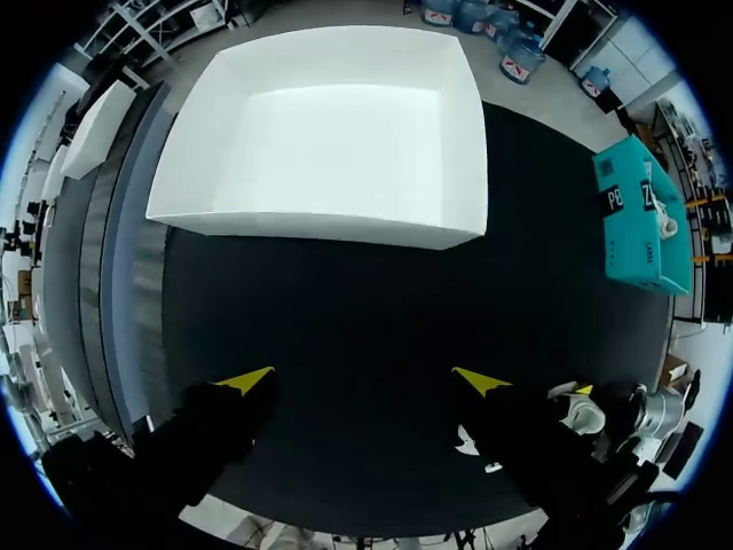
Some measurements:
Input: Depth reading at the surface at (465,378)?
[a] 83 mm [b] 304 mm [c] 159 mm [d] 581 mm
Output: a
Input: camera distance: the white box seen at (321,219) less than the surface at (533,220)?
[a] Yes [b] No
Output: a
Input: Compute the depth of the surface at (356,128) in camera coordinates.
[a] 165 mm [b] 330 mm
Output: b
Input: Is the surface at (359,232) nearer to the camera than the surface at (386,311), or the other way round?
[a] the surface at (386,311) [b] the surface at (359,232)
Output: b
